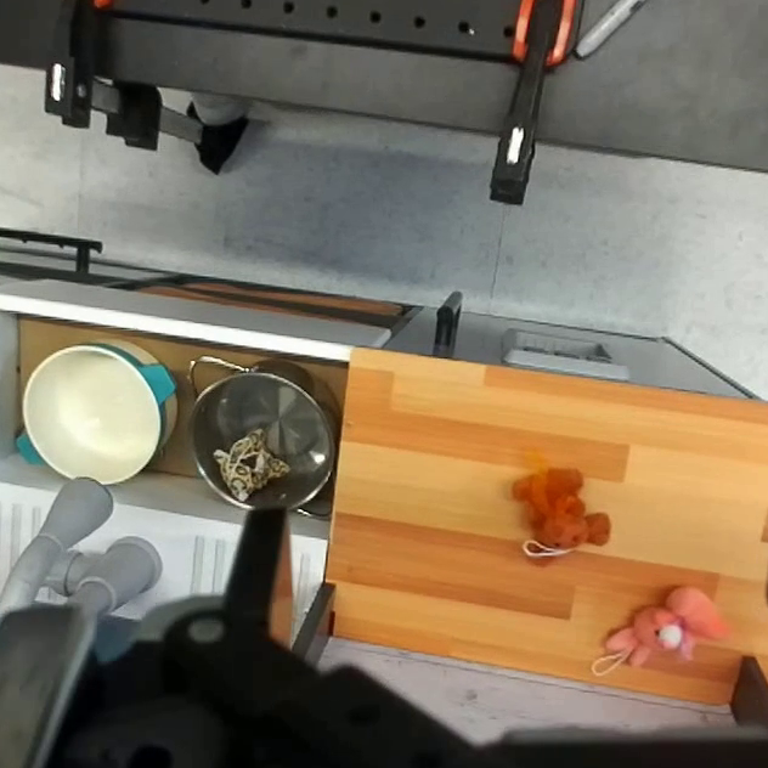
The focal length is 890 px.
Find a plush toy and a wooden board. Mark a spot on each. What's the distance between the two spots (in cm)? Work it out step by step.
Plush toy: at (564, 526), depth ≈ 65.0 cm
Wooden board: at (694, 459), depth ≈ 67.1 cm
Difference in the image plane ≈ 11.3 cm
Depth difference = 67.1 - 65.0 = 2.1 cm
Distance = √(difference in the image plane² + depth difference²) = √(11.3² + 2.1²) = 11.5 cm
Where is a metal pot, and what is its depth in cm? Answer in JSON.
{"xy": [267, 396], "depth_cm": 81.7}
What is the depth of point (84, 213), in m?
1.336
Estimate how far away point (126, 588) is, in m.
0.713
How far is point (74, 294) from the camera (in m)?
0.849
